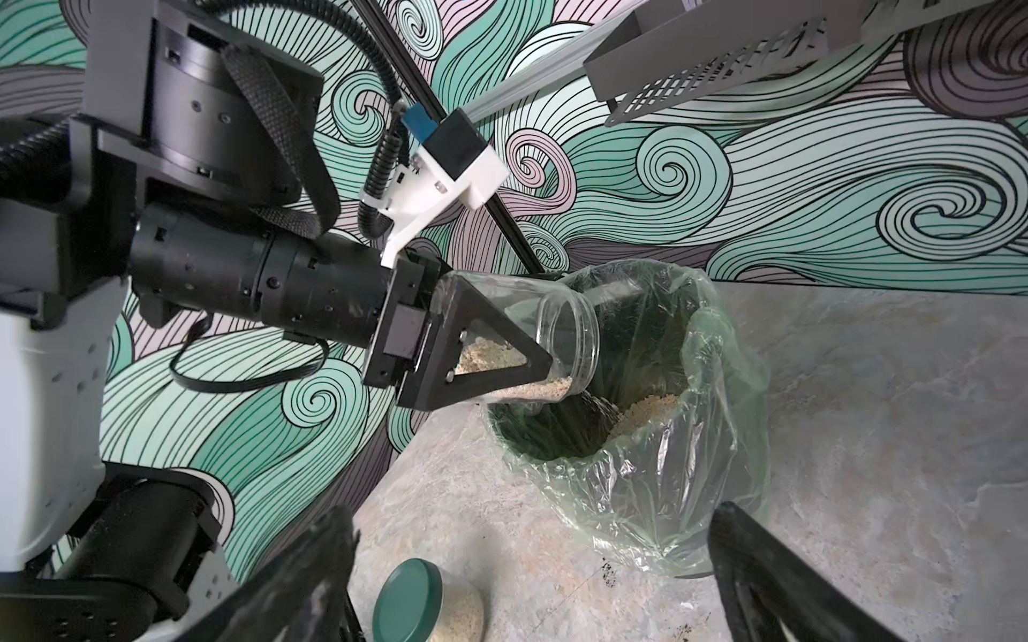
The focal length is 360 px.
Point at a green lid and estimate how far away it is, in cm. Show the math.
Location: (408, 605)
Opposite edges: (377, 600), (441, 600)
Apparent size = 441 - 377 = 64 px
True size ≈ 7.2 cm
Distance from the camera = focal length × true size / apparent size = 360 × 7.2 / 64 = 40.5 cm
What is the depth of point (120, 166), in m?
0.154
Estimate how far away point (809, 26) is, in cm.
23.3
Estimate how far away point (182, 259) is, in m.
0.163
